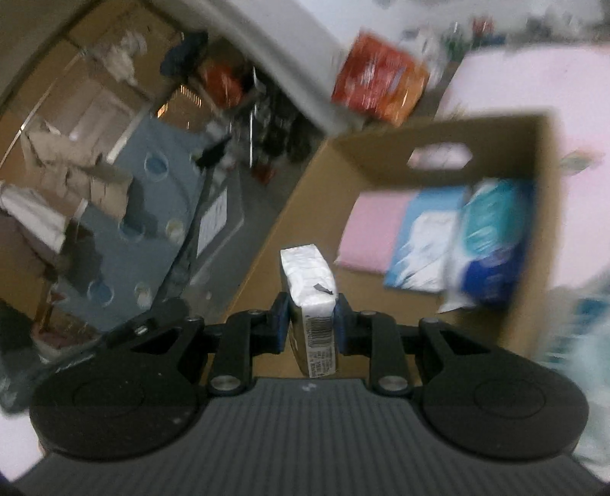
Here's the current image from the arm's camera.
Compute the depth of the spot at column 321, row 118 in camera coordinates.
149.9 centimeters

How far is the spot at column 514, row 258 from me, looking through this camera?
18.3 centimeters

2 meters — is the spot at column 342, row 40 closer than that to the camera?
yep

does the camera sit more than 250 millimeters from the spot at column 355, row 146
yep

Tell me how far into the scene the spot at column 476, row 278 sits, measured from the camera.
20.5 centimeters

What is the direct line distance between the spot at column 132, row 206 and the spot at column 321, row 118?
150.6 centimeters

